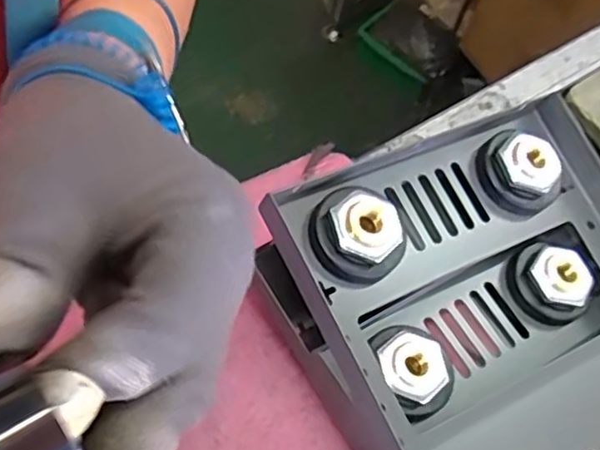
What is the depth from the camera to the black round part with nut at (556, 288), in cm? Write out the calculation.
Edges: (507, 283), (595, 283)
Actual span parallel to the image plane: about 3.9 cm
Span in the image = 595 - 507 = 88 px
Focal length: about 660 px
Depth = focal length * actual span / span in the image = 660 * 3.9 / 88 = 29.2 cm
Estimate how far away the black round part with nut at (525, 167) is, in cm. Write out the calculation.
Edges: (477, 170), (563, 170)
Actual span parallel to the image plane: about 3.7 cm
Span in the image = 563 - 477 = 86 px
Depth = focal length * actual span / span in the image = 660 * 3.7 / 86 = 28.4 cm
